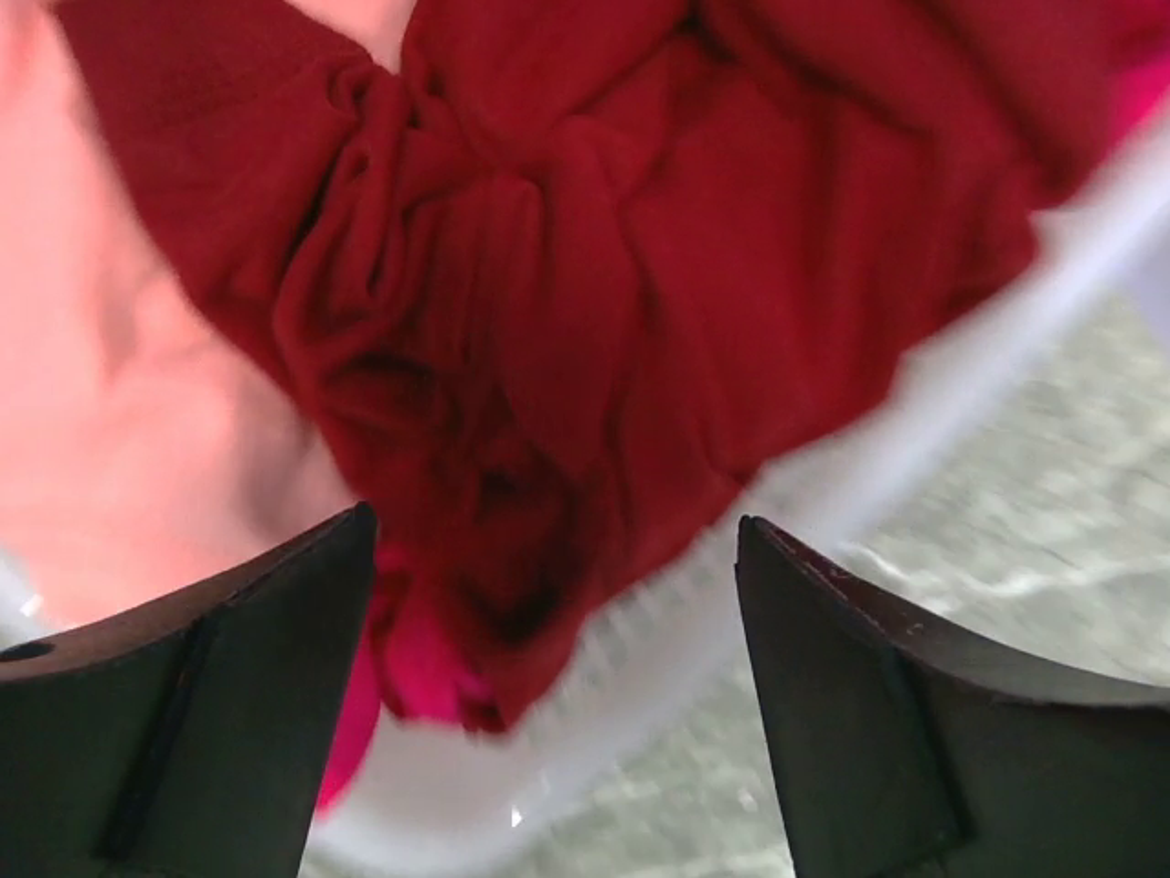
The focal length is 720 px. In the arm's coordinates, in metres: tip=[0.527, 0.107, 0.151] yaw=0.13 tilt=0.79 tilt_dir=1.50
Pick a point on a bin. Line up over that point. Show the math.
Bin: pixel (1024, 311)
Going straight down, the gripper lands at: (542, 511)
Gap right in the image ≈ 0.128 m
Gap up in the image ≈ 0.049 m
Image right, in the arm's axes = (cos(yaw), sin(yaw)) = (cos(0.13), sin(0.13)) = (0.992, 0.130)
Image up, in the arm's axes = (-sin(yaw), cos(yaw)) = (-0.130, 0.992)
Move = gap right · image right + gap up · image up = 0.128 · (0.992, 0.130) + 0.049 · (-0.130, 0.992) = (0.121, 0.065) m
Target = tip + move = (0.527, 0.107) + (0.121, 0.065) = (0.648, 0.172) m
Length of the move = √(0.121² + 0.065²) = 0.137 m
Lined up before moving (within 0.02 m)? 0.137 ≥ 0.02, so no
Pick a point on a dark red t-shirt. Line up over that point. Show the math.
Dark red t-shirt: pixel (604, 275)
Going straight down, the gripper lands at: (542, 511)
Gap right in the image ≈ 0.011 m
Gap up in the image ≈ 0.053 m
Image right, in the arm's axes = (cos(yaw), sin(yaw)) = (cos(0.13), sin(0.13)) = (0.992, 0.130)
Image up, in the arm's axes = (-sin(yaw), cos(yaw)) = (-0.130, 0.992)
Move = gap right · image right + gap up · image up = 0.011 · (0.992, 0.130) + 0.053 · (-0.130, 0.992) = (0.004, 0.054) m
Target = tip + move = (0.527, 0.107) + (0.004, 0.054) = (0.531, 0.161) m
Length of the move = √(0.004² + 0.054²) = 0.054 m
Lined up before moving (within 0.02 m)? 0.054 ≥ 0.02, so no
